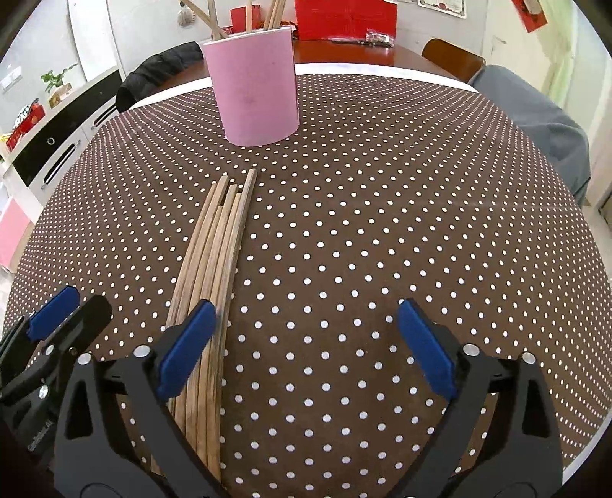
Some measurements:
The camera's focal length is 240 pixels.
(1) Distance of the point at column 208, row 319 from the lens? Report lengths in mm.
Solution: 100
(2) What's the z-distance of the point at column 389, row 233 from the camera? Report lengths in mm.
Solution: 145
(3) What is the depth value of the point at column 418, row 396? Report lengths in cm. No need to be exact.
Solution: 9
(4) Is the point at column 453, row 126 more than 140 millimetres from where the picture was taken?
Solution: Yes
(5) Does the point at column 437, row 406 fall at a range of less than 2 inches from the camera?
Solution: No
